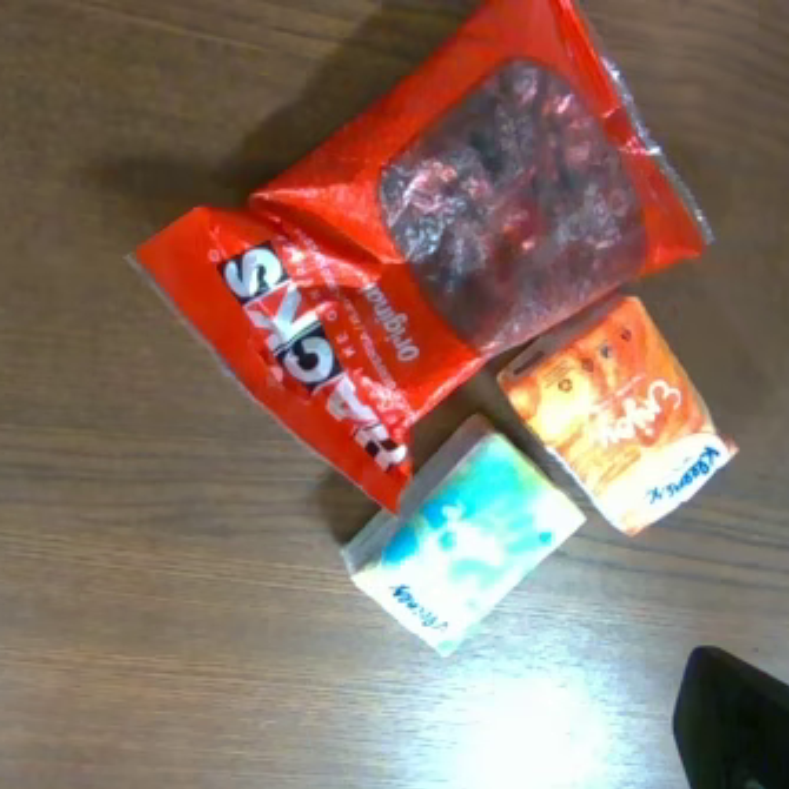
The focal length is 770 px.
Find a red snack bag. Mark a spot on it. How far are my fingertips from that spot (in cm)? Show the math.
Where the fingertips would meet: pixel (300, 695), depth ≈ 9.5 cm
Red snack bag: pixel (491, 199), depth ≈ 23.2 cm
Ahead = object depth − fingertip depth = 23.2 − 9.5 = 13.7 cm
Right of the fingertips ≈ 5.7 cm
Down from the fingertips ≈ -10.2 cm
Straight-line distance = √(ahead² + right² + down²) = √(13.7² + 5.7² + (-10.2)²) = 18.0 cm
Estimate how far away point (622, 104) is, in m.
0.24
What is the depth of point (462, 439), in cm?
27.8
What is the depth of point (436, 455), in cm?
28.6
